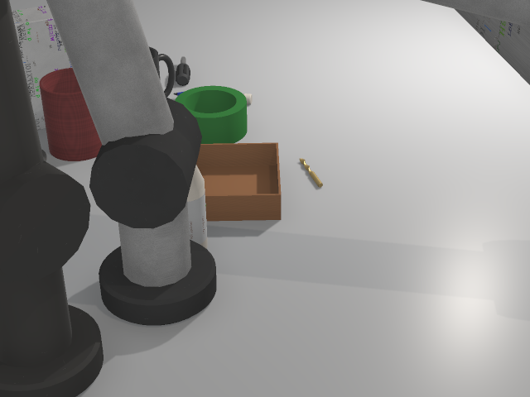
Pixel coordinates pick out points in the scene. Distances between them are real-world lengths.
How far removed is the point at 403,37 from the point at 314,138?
412mm

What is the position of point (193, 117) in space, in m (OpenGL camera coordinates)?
(-0.077, 0.087, -1.031)

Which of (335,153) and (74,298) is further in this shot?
(335,153)

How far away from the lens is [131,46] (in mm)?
912

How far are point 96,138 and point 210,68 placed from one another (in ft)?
1.084

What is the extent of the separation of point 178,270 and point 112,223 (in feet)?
0.656

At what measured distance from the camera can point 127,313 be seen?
1039 mm

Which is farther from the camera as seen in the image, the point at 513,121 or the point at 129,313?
the point at 513,121

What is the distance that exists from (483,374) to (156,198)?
14.83 inches

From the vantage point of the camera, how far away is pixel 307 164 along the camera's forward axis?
1.337 m

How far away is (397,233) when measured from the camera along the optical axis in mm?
1190

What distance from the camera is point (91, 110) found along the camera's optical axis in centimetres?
94.9

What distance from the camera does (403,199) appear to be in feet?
4.121

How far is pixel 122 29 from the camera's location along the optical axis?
90.1cm

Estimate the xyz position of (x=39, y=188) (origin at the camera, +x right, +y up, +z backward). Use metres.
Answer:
(-0.196, 0.008, -0.831)

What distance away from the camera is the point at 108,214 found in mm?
979

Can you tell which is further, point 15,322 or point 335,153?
point 335,153
